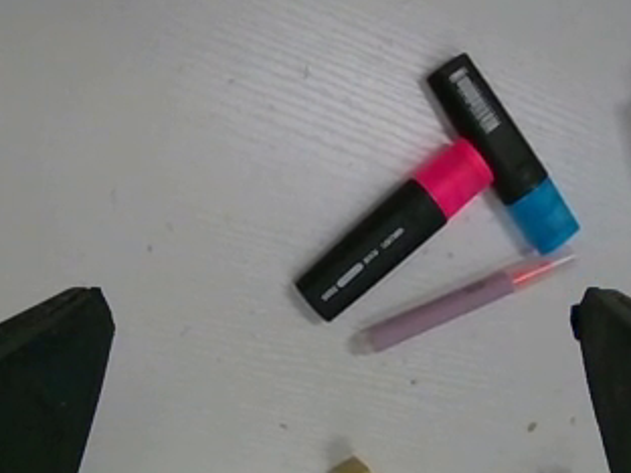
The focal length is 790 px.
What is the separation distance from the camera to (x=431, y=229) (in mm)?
363

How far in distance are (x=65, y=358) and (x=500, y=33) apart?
0.310 metres

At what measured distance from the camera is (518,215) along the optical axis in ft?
1.242

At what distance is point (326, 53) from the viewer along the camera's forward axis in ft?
1.184

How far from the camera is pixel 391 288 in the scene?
372mm

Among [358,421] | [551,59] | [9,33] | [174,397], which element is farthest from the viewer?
[551,59]

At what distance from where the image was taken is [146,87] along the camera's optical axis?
34.0 centimetres

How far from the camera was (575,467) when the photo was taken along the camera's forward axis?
1.319ft

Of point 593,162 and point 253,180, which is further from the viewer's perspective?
point 593,162

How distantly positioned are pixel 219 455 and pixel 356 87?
0.176 m

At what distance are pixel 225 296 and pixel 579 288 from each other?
0.182 metres

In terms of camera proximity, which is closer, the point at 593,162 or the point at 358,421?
the point at 358,421

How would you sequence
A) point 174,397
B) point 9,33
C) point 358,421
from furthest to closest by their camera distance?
point 358,421 > point 174,397 > point 9,33

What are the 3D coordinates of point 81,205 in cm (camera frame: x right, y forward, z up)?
(-9.6, 33.4, 1.3)

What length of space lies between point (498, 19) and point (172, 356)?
223mm

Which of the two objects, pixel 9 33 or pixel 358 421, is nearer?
pixel 9 33

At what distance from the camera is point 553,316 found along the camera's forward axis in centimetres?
39.7

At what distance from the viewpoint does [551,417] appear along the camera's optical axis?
39.8cm

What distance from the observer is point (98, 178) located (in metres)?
0.335

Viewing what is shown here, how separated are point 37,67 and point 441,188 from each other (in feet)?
0.591

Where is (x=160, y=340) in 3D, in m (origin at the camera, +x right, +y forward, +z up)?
(-0.065, 0.344, -0.044)

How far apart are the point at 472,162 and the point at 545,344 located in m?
0.104

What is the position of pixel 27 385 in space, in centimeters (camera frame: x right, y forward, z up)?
(-4.2, 12.0, -2.2)
